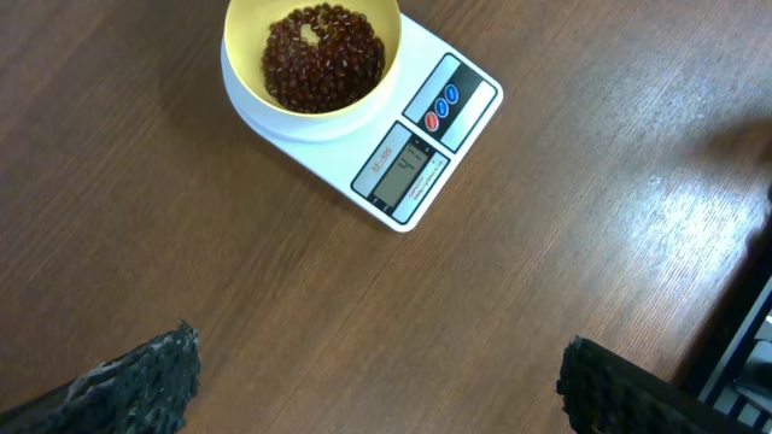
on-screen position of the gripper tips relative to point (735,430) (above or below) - above
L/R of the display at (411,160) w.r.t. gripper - right
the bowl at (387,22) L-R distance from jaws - 0.1 centimeters to the right
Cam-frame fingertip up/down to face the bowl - up
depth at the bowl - 27.7 centimeters
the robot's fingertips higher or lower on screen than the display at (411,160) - lower
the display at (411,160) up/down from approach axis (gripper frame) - 2.7 centimeters down
